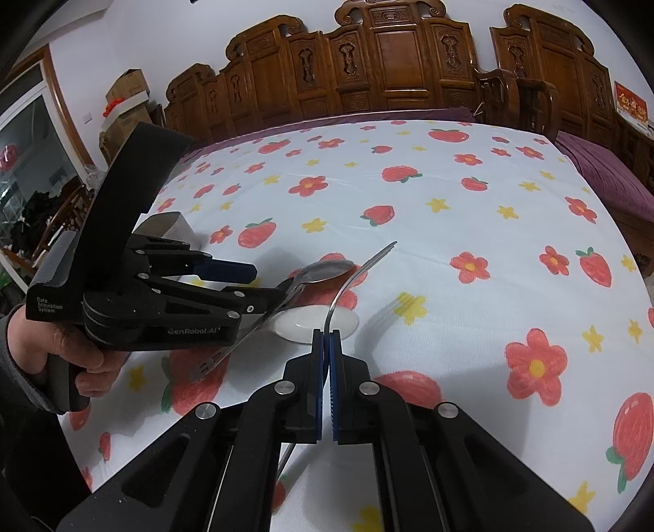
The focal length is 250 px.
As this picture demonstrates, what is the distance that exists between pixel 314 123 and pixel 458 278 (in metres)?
1.10

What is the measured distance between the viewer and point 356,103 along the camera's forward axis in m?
0.99

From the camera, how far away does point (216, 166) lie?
55.9 cm

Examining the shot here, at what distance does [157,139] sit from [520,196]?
1.122ft

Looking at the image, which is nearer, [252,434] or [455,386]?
[252,434]

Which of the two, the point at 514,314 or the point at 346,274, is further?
the point at 346,274

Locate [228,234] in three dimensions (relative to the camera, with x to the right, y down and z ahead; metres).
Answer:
(-0.126, -0.054, 0.308)

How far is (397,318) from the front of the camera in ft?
0.57

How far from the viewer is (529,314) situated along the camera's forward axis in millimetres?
141

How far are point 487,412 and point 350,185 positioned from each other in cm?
28.7

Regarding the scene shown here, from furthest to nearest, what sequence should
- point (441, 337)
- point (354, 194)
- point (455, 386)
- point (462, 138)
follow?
point (462, 138)
point (354, 194)
point (441, 337)
point (455, 386)

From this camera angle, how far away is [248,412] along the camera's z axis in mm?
66

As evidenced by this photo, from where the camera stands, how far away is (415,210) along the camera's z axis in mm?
247

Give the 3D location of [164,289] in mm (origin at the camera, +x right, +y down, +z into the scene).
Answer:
(-89, 7, 119)

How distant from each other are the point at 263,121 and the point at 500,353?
1514mm

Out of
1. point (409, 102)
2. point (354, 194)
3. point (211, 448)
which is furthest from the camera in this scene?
point (409, 102)

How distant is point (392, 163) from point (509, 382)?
1.029ft

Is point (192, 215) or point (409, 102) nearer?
point (192, 215)

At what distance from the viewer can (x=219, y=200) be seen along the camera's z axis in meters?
0.39

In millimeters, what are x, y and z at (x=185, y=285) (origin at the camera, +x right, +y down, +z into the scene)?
(-81, 5, 129)

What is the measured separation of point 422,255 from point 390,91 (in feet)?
3.58

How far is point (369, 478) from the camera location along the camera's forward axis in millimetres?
107

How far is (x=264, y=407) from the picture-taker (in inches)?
2.71
